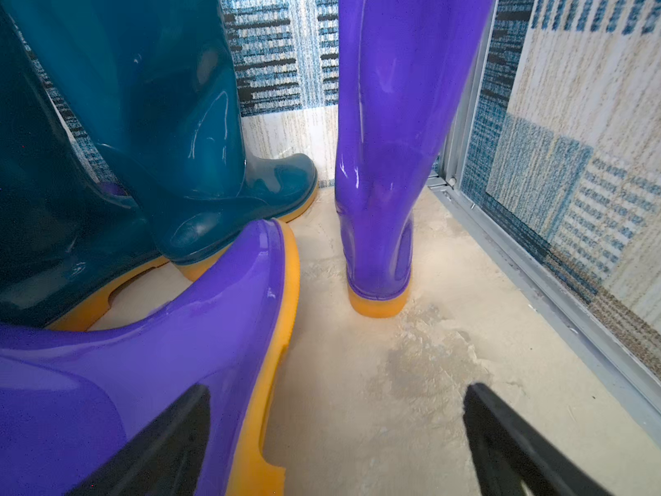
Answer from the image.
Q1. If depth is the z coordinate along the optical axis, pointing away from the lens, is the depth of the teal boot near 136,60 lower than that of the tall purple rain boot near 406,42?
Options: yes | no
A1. no

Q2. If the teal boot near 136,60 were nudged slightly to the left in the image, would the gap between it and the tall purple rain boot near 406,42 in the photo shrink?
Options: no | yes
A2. no

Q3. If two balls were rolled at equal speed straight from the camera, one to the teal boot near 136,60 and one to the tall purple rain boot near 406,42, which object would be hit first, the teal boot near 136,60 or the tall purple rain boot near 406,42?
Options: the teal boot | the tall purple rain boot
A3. the tall purple rain boot

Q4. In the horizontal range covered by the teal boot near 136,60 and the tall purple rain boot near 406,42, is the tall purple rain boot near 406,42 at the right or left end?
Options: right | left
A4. right

